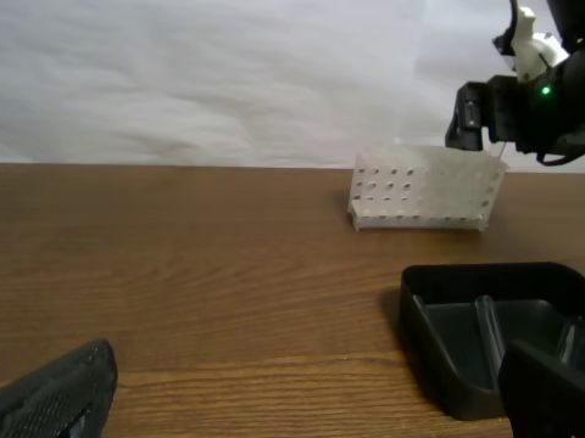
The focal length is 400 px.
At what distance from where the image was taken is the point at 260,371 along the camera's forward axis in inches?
11.84

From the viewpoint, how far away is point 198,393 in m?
0.28

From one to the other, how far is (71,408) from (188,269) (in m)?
0.33

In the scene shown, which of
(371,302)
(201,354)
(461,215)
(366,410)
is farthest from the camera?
(461,215)

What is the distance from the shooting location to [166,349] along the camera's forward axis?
31.4 centimetres

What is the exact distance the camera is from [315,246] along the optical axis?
1.492 feet

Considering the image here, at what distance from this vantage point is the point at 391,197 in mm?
483

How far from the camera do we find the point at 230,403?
0.28 metres

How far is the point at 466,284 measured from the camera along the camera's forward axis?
368 mm

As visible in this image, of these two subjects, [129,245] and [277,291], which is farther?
[129,245]

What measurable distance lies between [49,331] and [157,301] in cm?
8.6

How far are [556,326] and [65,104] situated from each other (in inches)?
26.11

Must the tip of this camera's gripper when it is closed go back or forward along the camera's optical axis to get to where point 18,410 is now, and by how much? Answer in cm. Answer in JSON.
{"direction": "back", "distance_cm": 2.9}

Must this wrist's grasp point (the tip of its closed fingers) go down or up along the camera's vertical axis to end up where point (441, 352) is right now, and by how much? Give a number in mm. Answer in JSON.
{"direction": "down", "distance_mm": 60}

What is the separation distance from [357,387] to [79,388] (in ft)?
0.81

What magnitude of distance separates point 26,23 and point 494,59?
657 mm

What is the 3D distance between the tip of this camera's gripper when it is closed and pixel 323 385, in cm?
21.6

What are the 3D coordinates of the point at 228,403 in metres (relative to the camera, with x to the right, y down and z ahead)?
(-0.044, 0.129, 0.276)

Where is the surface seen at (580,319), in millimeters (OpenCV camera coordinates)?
(269, 94, 355)

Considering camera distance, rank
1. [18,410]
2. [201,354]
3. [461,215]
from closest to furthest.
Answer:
[18,410] < [201,354] < [461,215]

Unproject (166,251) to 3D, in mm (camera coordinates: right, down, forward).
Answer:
(-135, 35, 430)

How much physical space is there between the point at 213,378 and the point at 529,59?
0.39 meters

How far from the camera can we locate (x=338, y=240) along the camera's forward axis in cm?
47.1

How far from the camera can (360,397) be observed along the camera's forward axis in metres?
0.29

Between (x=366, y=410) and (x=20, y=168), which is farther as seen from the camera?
(x=20, y=168)

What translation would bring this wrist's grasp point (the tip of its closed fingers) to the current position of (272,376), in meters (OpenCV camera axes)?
(-0.018, 0.083, 0.200)

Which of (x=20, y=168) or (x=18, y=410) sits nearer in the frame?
(x=18, y=410)
